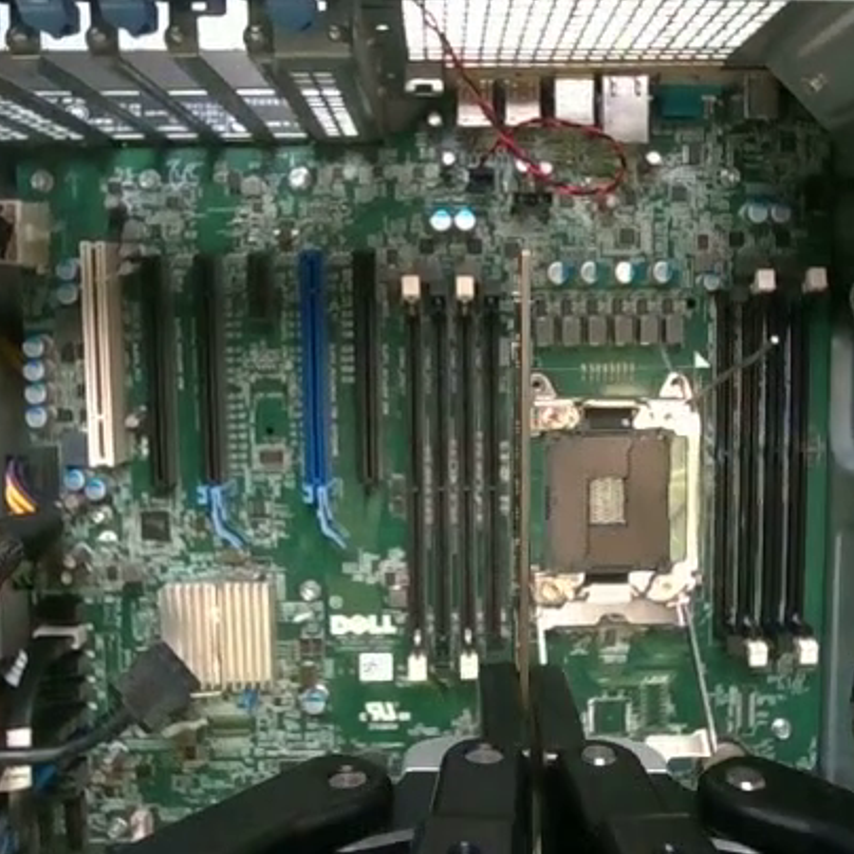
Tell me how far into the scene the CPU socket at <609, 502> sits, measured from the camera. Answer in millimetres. About 339 millimetres
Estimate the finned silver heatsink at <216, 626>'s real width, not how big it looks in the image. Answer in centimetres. About 4.4 centimetres
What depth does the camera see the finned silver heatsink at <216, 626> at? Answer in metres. About 0.334 metres
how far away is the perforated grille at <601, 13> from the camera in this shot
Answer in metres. About 0.245 metres
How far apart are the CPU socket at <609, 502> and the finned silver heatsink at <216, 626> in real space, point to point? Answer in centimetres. About 16.7 centimetres
